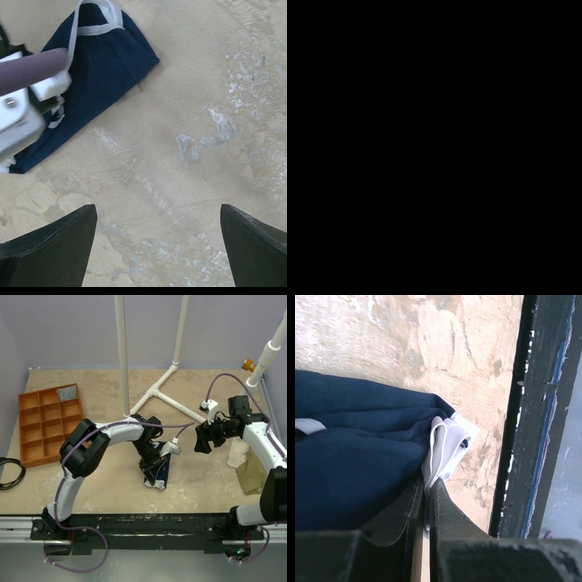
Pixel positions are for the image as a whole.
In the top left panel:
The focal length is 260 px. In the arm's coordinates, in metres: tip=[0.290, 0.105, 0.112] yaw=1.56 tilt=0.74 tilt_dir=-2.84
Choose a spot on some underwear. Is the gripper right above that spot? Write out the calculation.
Underwear: pixel (106, 60)
Where the gripper would land: (186, 180)
Error right in the picture ≈ -0.072 m
Error up in the picture ≈ 0.113 m
Picture right, in the arm's axes = (cos(yaw), sin(yaw)) = (cos(1.56), sin(1.56)) = (0.011, 1.000)
Picture up, in the arm's axes = (-sin(yaw), cos(yaw)) = (-1.000, 0.011)
Move = error right × picture right + error up × picture up = -0.072 × (0.011, 1.000) + 0.113 × (-1.000, 0.011) = (-0.114, -0.071) m
Goal = tip + move = (0.290, 0.105) + (-0.114, -0.071) = (0.176, 0.034) m
Length of the move = √((-0.114)² + (-0.071)²) = 0.134 m
Lined up (within 0.02 m)? 0.134 ≥ 0.02, so no
